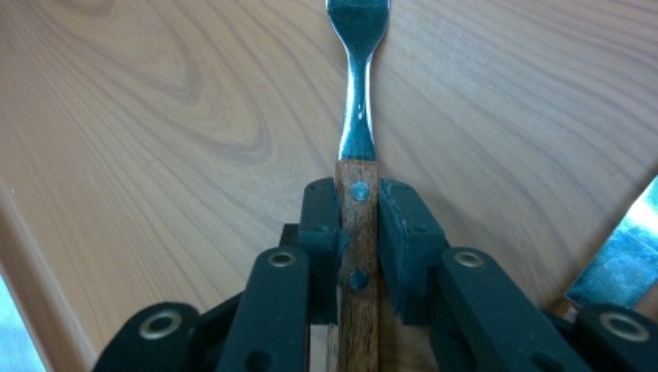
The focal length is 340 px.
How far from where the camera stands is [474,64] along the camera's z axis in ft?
0.37

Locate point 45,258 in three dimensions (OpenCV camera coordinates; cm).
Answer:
(-13.9, 3.6, 16.5)

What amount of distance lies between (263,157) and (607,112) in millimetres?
114

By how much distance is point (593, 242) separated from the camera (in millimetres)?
93

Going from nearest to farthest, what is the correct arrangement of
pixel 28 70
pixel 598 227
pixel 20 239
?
pixel 598 227, pixel 20 239, pixel 28 70

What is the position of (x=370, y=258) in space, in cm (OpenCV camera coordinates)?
(1.1, 1.9, 8.7)

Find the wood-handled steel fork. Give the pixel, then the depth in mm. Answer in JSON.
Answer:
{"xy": [357, 146], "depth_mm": 96}

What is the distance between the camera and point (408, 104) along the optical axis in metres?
0.12

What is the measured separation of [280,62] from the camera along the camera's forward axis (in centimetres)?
14.0

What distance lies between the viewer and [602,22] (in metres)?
0.10

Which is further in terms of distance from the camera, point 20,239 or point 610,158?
point 20,239

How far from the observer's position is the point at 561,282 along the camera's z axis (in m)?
0.09

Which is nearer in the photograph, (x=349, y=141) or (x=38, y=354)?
(x=349, y=141)

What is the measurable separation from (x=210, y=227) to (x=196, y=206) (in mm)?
11

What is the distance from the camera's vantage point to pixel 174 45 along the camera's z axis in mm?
163

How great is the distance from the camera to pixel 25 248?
170 millimetres

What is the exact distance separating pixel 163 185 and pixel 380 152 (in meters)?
0.10

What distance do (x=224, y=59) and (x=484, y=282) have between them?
0.14m
